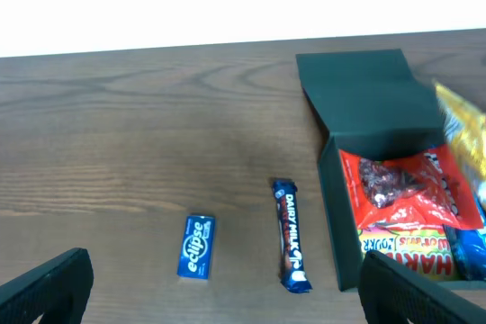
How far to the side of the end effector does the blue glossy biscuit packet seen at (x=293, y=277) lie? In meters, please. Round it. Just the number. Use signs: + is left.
-0.08

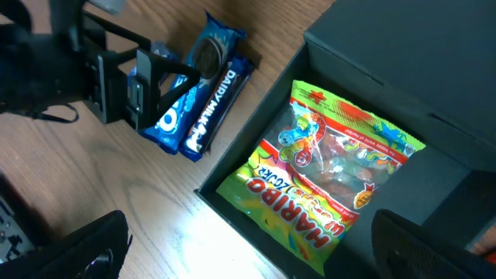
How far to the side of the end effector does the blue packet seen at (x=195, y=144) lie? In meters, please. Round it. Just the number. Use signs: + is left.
+0.06

